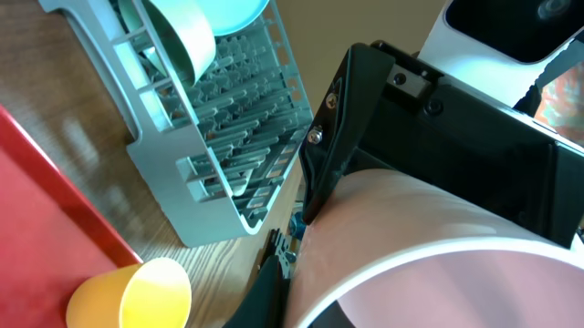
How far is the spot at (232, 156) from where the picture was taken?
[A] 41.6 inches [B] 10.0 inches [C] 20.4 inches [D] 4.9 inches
[C] 20.4 inches
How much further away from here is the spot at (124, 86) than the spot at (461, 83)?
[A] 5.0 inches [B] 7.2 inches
[B] 7.2 inches
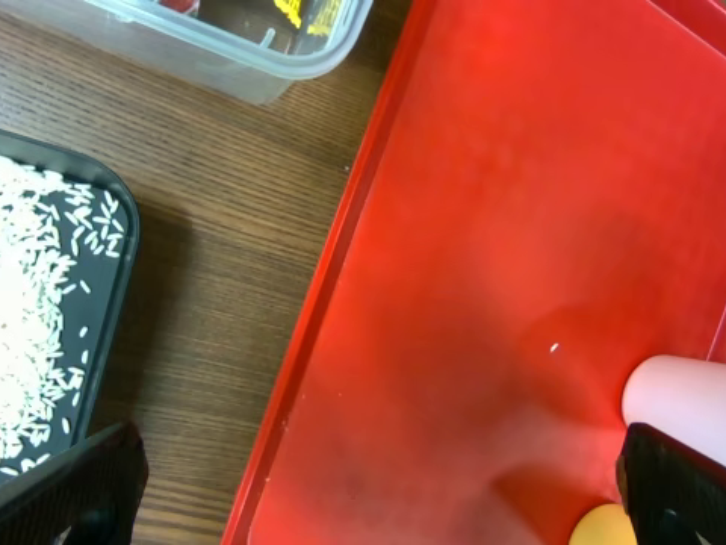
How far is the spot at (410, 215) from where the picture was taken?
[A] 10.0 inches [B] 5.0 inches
[A] 10.0 inches
